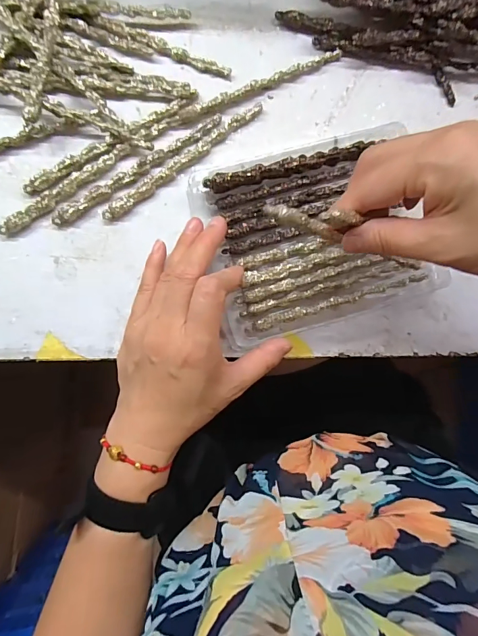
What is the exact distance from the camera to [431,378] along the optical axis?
1.187 meters

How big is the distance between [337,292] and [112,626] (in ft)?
0.952

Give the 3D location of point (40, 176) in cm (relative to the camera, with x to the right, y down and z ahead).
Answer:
(-15.1, -10.9, 29.6)

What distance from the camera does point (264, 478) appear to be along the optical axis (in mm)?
309

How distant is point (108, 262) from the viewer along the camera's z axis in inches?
12.17

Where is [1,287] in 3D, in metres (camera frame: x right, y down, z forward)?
(-0.182, -0.024, 0.301)

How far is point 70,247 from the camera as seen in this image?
30.8cm

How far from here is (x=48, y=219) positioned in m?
0.303

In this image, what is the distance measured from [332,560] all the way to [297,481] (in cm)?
10.0

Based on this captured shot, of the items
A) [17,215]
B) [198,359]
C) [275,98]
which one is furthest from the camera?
[275,98]

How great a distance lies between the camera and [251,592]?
20.3 cm

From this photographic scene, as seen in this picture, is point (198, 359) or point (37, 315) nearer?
point (198, 359)

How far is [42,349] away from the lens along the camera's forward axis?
304 millimetres

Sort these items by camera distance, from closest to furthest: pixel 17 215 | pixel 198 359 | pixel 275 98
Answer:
pixel 198 359, pixel 17 215, pixel 275 98

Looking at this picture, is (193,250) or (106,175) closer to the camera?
(193,250)

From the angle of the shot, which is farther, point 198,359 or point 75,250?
point 75,250

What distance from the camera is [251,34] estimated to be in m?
0.323

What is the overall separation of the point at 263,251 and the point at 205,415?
134 mm

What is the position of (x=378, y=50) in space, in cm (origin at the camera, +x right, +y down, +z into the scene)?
(11.7, -22.5, 32.0)

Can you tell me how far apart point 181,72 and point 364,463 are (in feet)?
1.115

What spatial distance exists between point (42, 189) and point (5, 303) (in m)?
0.092

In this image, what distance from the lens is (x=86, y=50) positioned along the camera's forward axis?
303mm

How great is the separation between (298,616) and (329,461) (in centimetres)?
13.5
